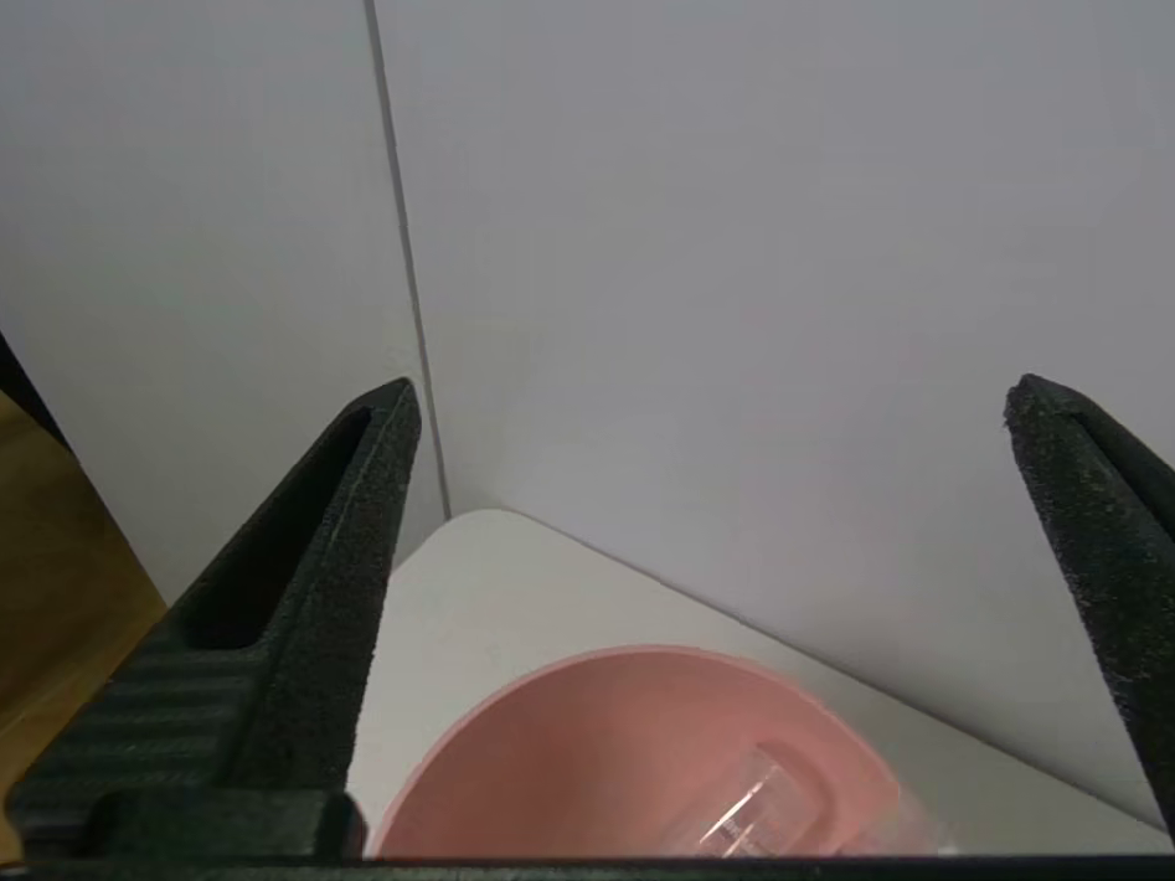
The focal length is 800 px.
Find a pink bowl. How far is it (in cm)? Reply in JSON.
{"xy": [563, 773], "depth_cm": 25.7}
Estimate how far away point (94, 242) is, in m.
0.418
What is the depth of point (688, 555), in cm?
33.9
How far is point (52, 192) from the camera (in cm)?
40.6
